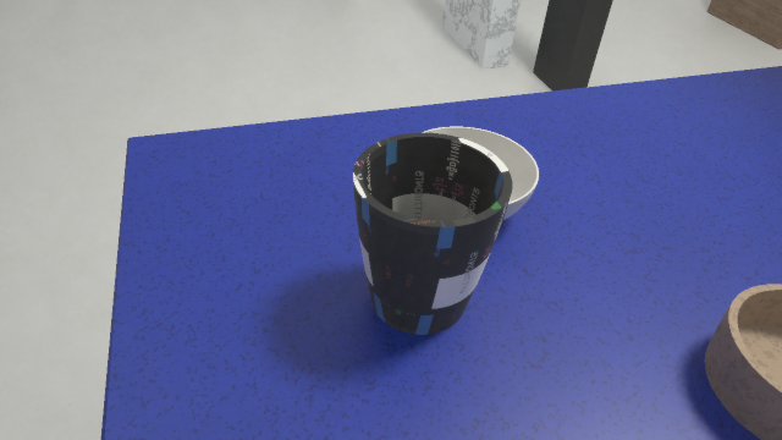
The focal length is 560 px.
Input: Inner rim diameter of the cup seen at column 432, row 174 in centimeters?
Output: 6.2cm
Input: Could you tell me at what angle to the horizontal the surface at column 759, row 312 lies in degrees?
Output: 87°
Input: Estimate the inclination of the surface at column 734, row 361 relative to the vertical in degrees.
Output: 1°
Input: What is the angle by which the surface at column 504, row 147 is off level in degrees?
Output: 77°
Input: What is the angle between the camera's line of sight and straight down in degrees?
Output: 50°
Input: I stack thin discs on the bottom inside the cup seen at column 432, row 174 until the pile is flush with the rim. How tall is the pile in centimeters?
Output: 7.5cm
